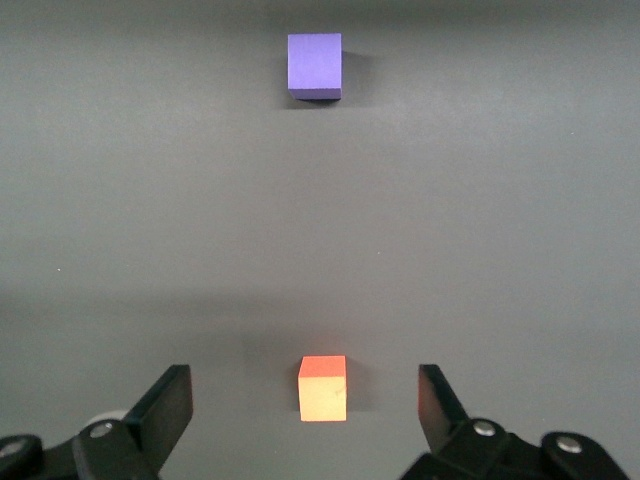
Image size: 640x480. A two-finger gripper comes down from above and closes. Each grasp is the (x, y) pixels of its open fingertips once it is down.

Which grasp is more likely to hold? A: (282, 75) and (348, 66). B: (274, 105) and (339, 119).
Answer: A

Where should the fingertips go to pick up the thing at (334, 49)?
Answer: [[283, 70], [349, 69]]

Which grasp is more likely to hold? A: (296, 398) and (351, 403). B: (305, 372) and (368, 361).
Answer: A

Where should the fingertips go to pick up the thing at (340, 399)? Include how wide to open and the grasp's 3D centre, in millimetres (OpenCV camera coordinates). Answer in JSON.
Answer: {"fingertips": [[295, 386], [352, 385]], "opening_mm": 80, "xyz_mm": [2, 201, 539]}

